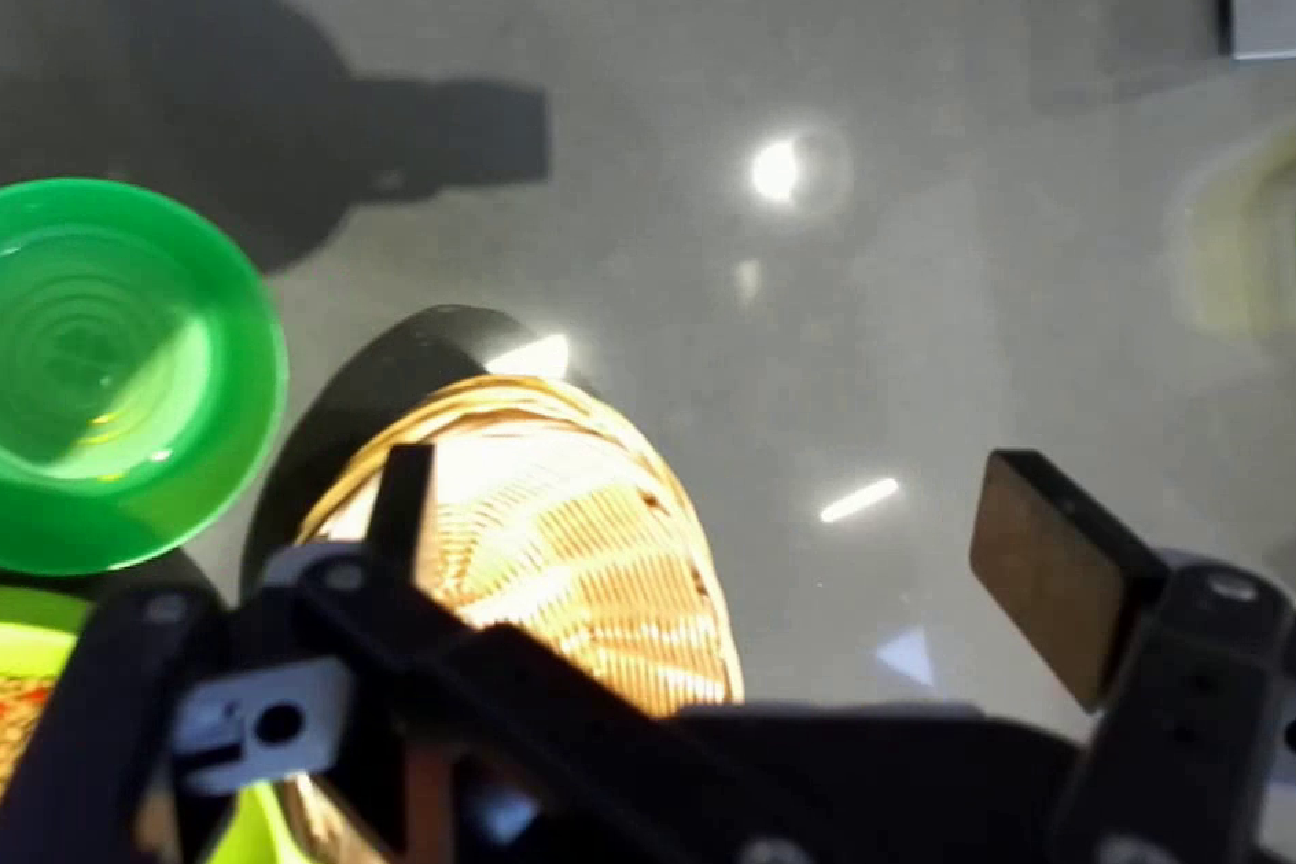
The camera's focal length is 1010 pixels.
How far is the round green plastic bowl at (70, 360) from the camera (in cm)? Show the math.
True size ≈ 12.3 cm
Opposite edges: (57, 181), (77, 573)
Size in pixels = √((77 - 57)² + (573 - 181)²) = 393 px
Depth = focal length × true size / size in pixels = 1010 × 12.3 / 393 = 31.6 cm
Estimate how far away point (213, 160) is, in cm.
35.3
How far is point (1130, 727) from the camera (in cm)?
8.5
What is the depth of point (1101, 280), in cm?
54.4
